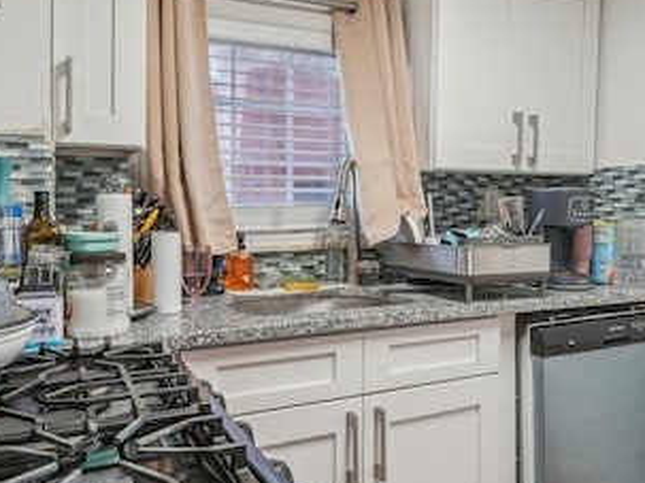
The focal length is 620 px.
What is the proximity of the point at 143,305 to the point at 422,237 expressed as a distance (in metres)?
0.98

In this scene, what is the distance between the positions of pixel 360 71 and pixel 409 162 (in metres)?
0.39

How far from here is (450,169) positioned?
228cm

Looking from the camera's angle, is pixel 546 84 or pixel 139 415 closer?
pixel 139 415

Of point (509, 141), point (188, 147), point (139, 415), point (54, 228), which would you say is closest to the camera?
point (139, 415)

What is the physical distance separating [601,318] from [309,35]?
4.75ft

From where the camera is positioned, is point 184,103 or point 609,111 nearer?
point 184,103

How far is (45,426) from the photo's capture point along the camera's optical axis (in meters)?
0.83

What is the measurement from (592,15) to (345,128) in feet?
3.68

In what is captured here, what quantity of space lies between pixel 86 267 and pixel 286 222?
989 mm

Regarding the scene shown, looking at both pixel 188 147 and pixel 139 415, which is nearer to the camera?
pixel 139 415

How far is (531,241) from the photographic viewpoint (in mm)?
2020

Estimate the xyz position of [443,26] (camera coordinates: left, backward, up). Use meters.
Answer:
(-0.44, -2.20, 0.76)

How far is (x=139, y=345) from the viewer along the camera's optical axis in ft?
4.33

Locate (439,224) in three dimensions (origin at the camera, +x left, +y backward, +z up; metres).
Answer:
(-0.49, -2.53, 0.07)

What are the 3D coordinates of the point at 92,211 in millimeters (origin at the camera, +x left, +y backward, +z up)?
(720, -2018, 92)

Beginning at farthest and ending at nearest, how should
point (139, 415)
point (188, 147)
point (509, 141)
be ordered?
point (509, 141)
point (188, 147)
point (139, 415)

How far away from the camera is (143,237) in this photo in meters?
1.84

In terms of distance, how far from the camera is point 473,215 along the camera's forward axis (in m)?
2.59

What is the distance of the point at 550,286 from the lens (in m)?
2.23

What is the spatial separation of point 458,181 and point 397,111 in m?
0.49

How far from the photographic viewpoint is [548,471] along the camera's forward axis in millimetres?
1822

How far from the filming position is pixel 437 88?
2216mm
